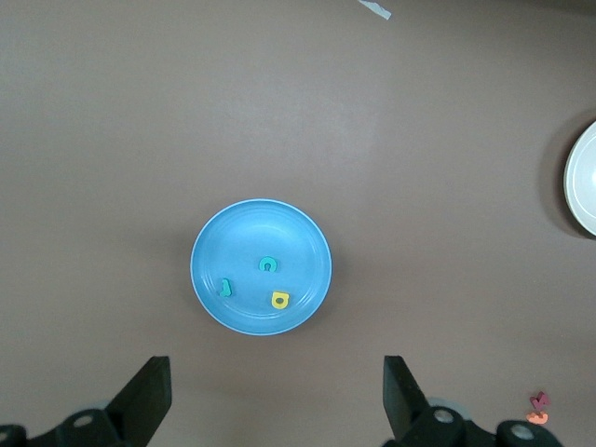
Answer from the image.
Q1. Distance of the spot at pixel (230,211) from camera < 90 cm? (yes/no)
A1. Yes.

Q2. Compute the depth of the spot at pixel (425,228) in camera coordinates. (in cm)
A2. 53.8 cm.

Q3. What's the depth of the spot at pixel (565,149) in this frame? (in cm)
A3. 53.1 cm.

